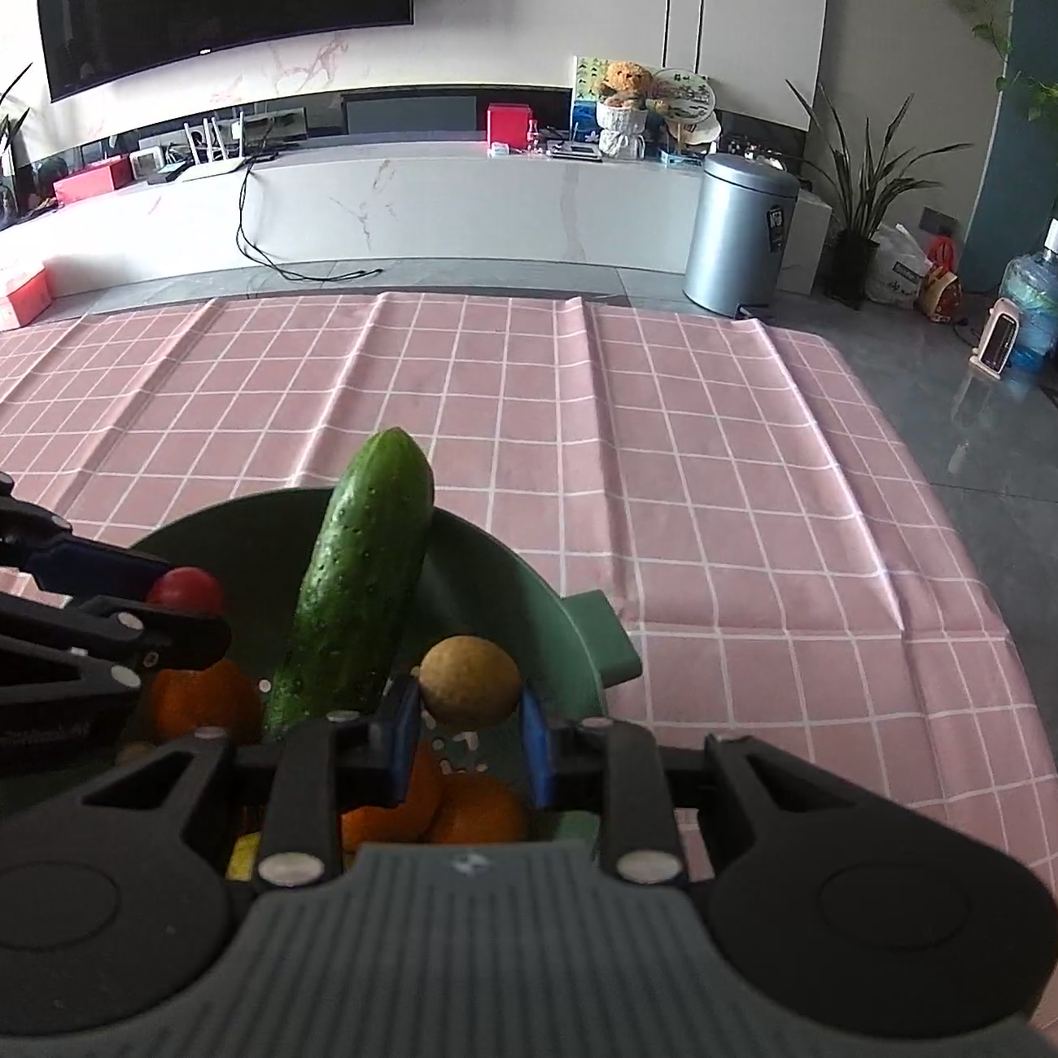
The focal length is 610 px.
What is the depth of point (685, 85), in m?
1.279
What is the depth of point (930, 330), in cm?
149.9
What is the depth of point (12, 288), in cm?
140.2
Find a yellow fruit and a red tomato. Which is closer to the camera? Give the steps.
Yellow fruit: pixel (469, 681), depth ≈ 13.7 cm
Red tomato: pixel (189, 589), depth ≈ 17.7 cm
Comparison: 13.7 < 17.7
Closer: yellow fruit
